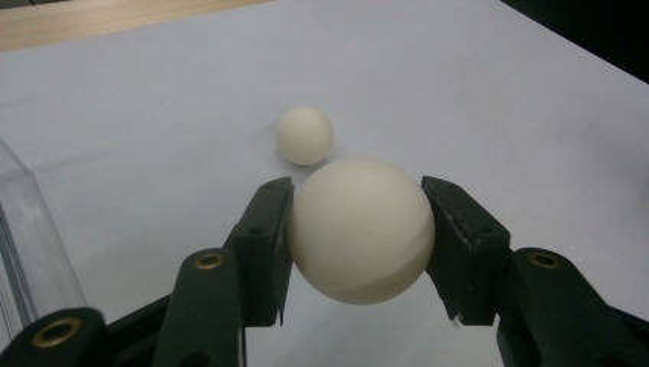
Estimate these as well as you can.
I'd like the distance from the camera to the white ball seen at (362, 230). 67 millimetres.
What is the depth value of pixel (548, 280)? 61 millimetres.
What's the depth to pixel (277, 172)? 231 millimetres.
